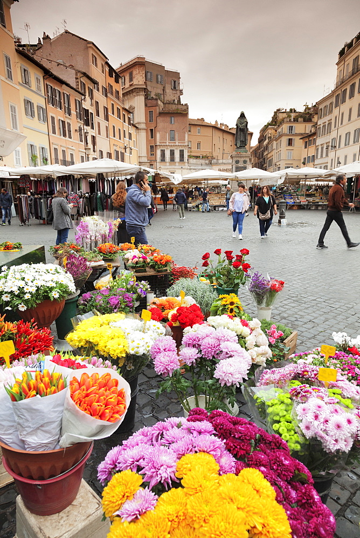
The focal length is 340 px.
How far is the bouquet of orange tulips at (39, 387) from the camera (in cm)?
142.2
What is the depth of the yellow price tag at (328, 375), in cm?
174.9
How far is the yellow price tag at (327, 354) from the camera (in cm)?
201.8
